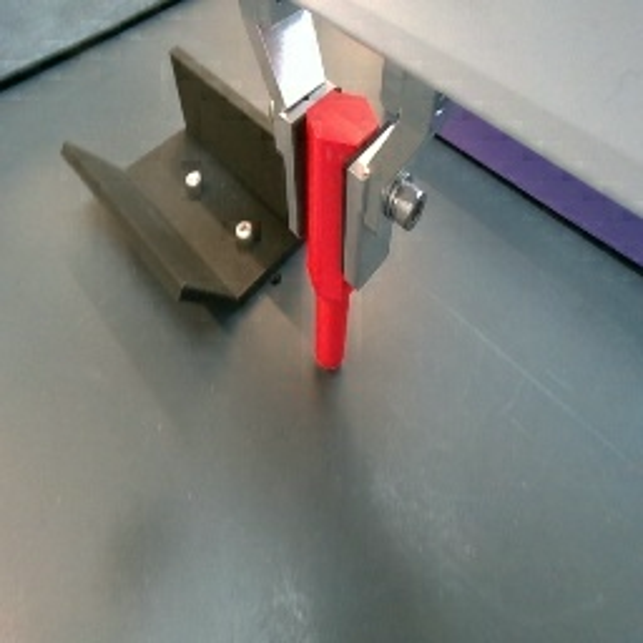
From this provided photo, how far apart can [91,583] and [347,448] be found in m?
0.11

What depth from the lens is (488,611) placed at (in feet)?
0.50

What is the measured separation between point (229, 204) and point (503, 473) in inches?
7.43

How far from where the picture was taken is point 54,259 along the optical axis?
23.5 cm

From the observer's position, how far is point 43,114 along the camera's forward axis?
302 mm

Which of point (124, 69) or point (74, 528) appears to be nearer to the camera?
point (74, 528)

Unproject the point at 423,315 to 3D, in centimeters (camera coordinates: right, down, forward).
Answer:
(6.0, -0.2, 21.5)

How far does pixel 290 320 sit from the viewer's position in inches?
8.44

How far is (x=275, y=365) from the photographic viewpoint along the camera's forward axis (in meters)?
0.20

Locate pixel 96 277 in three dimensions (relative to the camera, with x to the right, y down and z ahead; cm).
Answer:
(-12.8, -1.9, 22.8)

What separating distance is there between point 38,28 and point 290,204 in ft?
1.06

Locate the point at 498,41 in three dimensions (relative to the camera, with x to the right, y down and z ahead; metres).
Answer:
(0.030, -0.034, 0.063)

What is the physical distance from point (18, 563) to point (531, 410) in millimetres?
233

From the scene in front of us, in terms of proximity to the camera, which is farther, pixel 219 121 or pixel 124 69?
pixel 124 69

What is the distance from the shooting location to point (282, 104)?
0.418 ft

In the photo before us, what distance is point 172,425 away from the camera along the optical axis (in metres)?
0.19

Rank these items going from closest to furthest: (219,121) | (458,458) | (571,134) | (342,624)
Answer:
(571,134) < (342,624) < (458,458) < (219,121)

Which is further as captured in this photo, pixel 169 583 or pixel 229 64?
pixel 229 64

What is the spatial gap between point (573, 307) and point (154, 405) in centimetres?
22.8

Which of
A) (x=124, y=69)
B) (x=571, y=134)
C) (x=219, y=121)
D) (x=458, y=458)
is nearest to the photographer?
(x=571, y=134)

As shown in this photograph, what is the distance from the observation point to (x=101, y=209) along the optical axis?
254 millimetres

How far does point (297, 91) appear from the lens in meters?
0.13

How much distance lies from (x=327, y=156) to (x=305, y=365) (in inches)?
3.87
